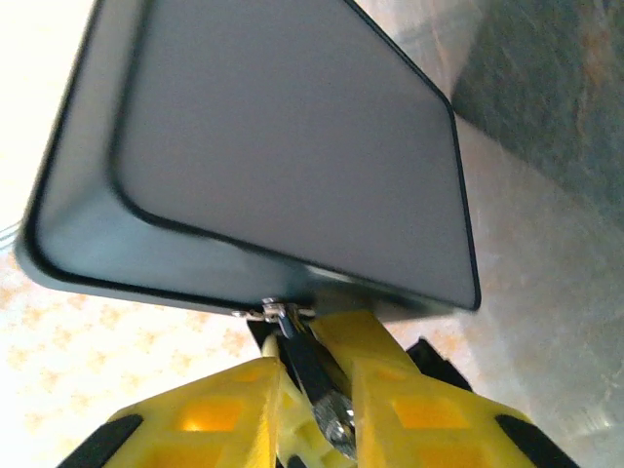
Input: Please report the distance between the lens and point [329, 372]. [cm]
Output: approx. 10.9cm
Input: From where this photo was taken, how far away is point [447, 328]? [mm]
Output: approx. 676mm
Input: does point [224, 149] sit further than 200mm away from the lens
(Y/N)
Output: N
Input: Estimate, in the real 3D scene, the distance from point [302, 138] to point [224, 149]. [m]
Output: approx. 0.029m
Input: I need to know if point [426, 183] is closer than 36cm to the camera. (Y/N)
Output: Y
